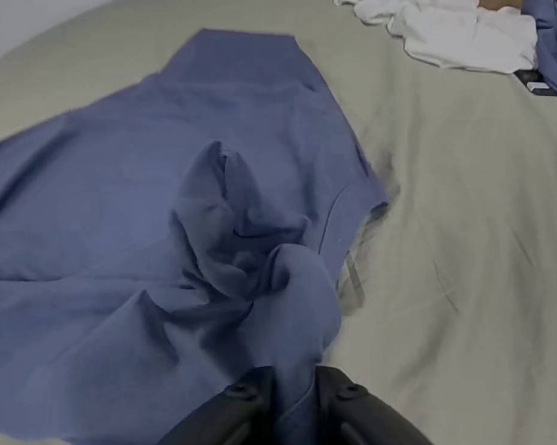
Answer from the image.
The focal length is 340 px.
> Tell me the distance from the camera to the point at (144, 246). Answer in cm. Roughly is fine.
around 23 centimetres
> If you measured from the camera, would the point at (349, 283) or the point at (496, 167) be closer?
the point at (349, 283)
> the depth at the point at (217, 80) (cm)? Roughly is fine.
around 33 centimetres
